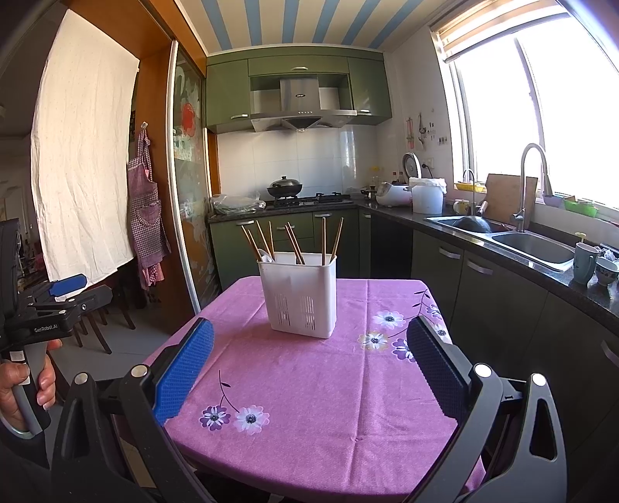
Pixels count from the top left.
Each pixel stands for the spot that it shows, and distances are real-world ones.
[request] If I drew a straight line from the spot at pixel (410, 113) to the spot at pixel (247, 213), how long would it be?
[reply] approx. 1.71 m
[request] Of the spot at pixel (247, 213) and the spot at pixel (152, 377), which lies nearer to the camera?
[reply] the spot at pixel (152, 377)
[request] From where this photo was taken, how far away is the spot at pixel (410, 113)?
[reply] approx. 1.72 m
[request] How far is it from the spot at pixel (200, 377) over to the spot at pixel (152, 377)?
[reply] approx. 0.36 m
[request] How far back from the lens is the spot at pixel (200, 377)?
[reply] approx. 0.35 m
[request] What's the depth of the spot at pixel (344, 235) in this frame?
[reply] approx. 2.04 m
[request] Where along the depth axis is the spot at pixel (365, 206), counting from the camera?
[reply] approx. 1.79 m
